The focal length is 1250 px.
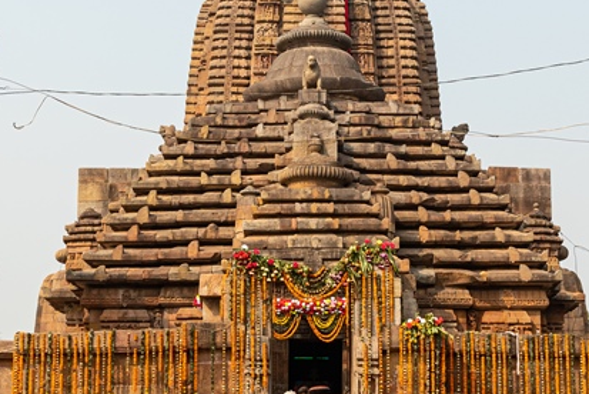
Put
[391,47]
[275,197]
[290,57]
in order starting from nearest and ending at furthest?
1. [275,197]
2. [290,57]
3. [391,47]

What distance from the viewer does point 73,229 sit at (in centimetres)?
2739

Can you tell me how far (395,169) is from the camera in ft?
73.9

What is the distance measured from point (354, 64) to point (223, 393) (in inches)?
478

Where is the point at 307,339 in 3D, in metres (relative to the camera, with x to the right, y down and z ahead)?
(0.20, 2.16, 18.95)

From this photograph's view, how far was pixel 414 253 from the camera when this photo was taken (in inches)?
813

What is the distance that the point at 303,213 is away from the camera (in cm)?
1955

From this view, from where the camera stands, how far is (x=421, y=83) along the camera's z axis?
34321mm

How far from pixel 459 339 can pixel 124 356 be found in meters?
4.56

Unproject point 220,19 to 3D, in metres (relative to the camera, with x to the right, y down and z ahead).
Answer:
(-2.04, -4.90, 34.75)

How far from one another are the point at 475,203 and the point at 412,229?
1286 millimetres

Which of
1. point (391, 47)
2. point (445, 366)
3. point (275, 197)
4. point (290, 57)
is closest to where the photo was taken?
point (445, 366)

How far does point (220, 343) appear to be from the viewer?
55.8 ft

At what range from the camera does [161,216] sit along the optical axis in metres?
21.9

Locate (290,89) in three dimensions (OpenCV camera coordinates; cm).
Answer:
(-9, -223, 2604)

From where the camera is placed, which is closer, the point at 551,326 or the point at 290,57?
the point at 551,326

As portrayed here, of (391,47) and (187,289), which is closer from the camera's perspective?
(187,289)

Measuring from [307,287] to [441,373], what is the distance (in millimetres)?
2220

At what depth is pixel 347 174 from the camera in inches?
810

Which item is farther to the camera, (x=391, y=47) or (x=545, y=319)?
(x=391, y=47)

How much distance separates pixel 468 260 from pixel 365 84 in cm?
668

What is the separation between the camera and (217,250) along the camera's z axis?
21103mm

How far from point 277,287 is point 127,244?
4936mm
